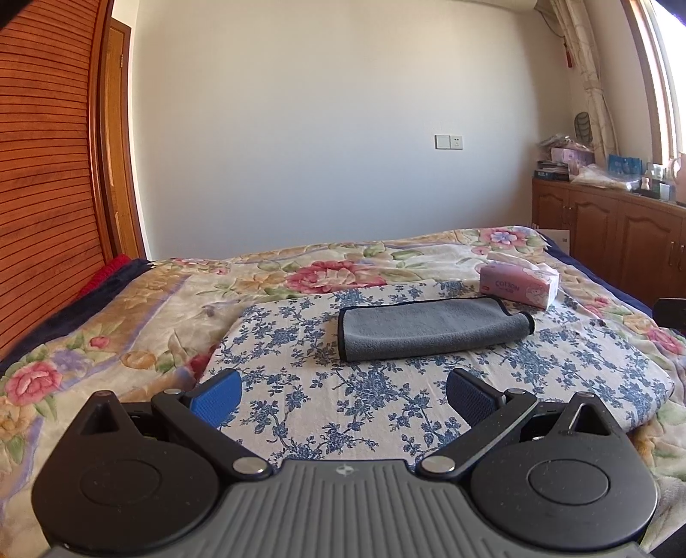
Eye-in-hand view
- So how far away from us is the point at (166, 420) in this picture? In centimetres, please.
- 7.6 cm.
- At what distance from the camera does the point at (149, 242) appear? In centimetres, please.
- 178.7 cm.
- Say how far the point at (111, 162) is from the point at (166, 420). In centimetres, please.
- 199.1 cm.
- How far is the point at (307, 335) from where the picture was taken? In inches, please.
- 20.8 in.
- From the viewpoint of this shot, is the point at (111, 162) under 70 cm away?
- No.
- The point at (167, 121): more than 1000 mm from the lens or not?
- Yes.
